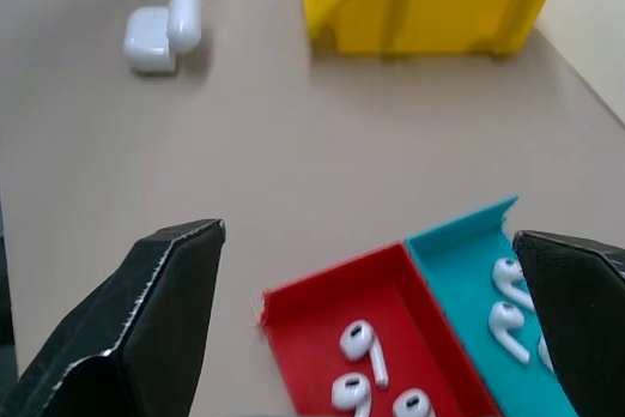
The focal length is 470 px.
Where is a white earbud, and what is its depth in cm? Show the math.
Pixel: (505, 318)
Endpoints: (504, 302), (511, 353)
Apparent size = √((511 - 504)² + (353 - 302)²) = 51 px
Real size ≈ 2.5 cm
Distance from the camera = focal length · real size / apparent size = 470 · 2.5 / 51 = 23.0 cm
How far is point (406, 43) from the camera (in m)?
0.333
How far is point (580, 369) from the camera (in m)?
0.079
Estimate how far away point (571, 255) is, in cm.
8.1
